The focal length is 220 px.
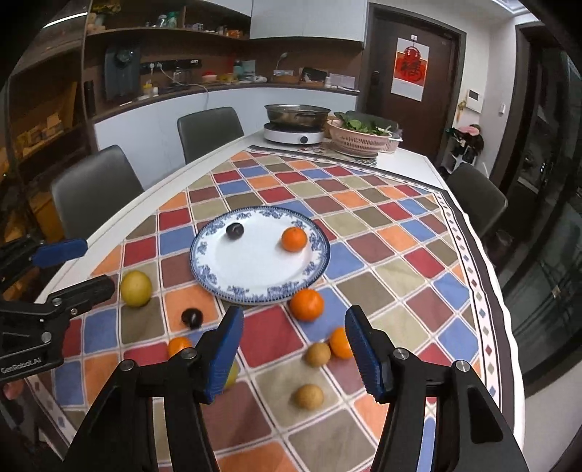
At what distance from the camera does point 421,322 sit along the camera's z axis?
0.265m

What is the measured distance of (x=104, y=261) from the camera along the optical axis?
0.301 m

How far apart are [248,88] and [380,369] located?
2.033m

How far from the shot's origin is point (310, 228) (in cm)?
38.2

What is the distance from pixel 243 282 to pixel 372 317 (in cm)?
17.9

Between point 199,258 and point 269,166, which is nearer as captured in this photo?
point 199,258

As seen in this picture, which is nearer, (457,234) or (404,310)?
(404,310)

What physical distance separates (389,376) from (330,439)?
0.551 feet

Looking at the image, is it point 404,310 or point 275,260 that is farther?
point 275,260

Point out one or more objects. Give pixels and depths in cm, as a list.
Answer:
- bigger orange [306,304]: 24.7 cm
- checkered tablecloth [382,232]: 41.1 cm
- pan [295,123]: 72.8 cm
- yellow citrus [135,289]: 23.0 cm
- blue-rimmed plate [204,261]: 31.1 cm

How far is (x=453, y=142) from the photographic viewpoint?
5.128 ft

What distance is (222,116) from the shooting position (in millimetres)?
895

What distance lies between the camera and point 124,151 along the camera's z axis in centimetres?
74.1

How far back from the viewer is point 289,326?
0.257 meters

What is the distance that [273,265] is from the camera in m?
0.327

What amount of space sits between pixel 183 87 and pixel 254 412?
1727mm

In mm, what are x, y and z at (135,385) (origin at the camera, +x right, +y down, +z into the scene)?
(-55, 47, 52)

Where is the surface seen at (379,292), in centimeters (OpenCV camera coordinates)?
(12.3, 6.1, 30.4)
